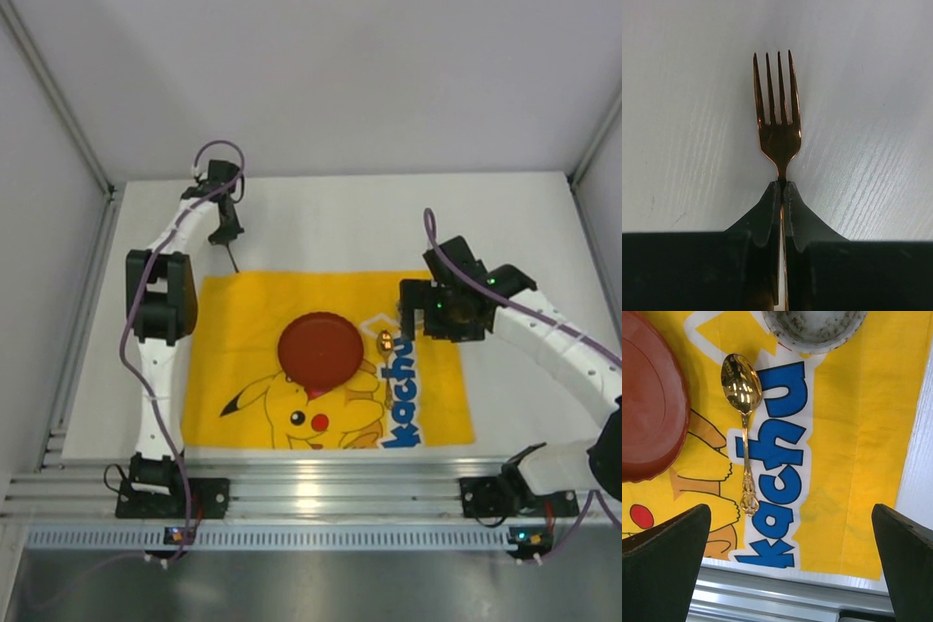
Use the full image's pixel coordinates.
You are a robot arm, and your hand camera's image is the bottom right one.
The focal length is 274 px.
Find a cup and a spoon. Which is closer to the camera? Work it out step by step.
Cup: at (814, 319), depth: about 20.5 cm
Spoon: at (744, 426), depth: about 25.3 cm
Compare the depths: 20.5 < 25.3
Answer: cup
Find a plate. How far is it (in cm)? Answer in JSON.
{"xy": [623, 391], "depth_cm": 25.6}
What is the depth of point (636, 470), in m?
0.284
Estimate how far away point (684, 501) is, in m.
0.303
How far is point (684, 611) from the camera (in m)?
0.114
